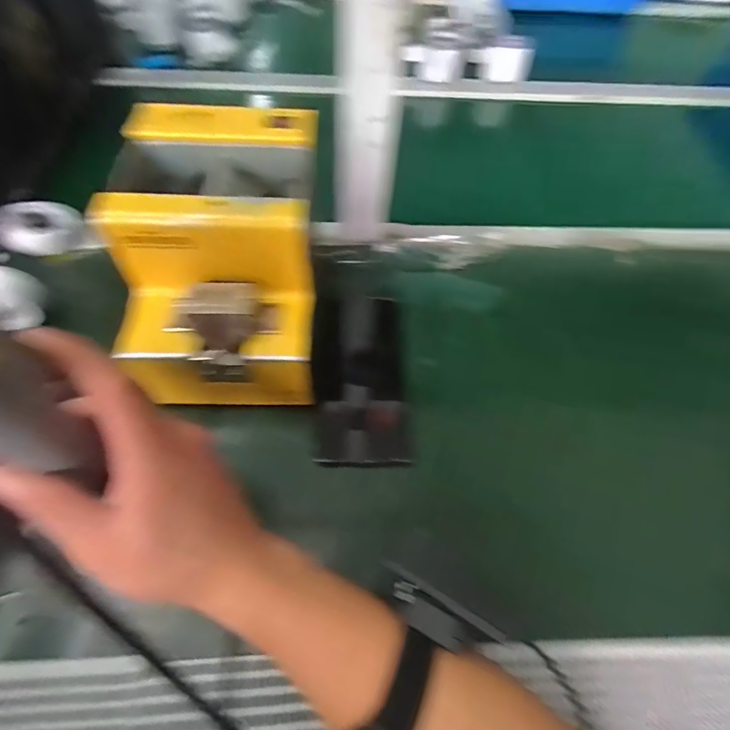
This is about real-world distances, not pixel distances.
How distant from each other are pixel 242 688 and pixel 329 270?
428mm

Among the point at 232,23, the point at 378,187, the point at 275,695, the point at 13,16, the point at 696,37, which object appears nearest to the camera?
the point at 275,695

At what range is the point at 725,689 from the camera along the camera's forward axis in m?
0.26

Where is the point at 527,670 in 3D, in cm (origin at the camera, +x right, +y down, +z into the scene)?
(10.3, 19.3, 26.3)

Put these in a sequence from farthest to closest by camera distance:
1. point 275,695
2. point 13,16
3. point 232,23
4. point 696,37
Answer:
point 696,37, point 232,23, point 13,16, point 275,695

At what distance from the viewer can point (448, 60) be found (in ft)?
2.08

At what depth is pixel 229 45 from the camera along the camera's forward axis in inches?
28.09

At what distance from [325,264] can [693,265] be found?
1.367 feet

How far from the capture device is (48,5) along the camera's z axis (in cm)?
52.7

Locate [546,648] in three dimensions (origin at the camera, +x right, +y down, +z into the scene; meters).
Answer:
(0.116, 0.181, 0.266)

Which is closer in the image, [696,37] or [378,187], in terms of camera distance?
[378,187]

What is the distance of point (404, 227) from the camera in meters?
0.43

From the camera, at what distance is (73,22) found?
591 millimetres

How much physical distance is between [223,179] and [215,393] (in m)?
0.16

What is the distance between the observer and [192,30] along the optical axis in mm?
651

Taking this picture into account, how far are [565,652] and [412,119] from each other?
0.67m

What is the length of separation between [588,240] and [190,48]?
66.4cm

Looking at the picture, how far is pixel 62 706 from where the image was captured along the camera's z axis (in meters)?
0.24

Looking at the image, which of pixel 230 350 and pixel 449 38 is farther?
pixel 449 38

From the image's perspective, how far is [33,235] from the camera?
40.4 cm

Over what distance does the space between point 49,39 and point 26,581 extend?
628 millimetres

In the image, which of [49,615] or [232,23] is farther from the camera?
[232,23]

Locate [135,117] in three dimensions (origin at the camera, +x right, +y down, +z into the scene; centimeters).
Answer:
(-16.4, -17.7, 29.7)
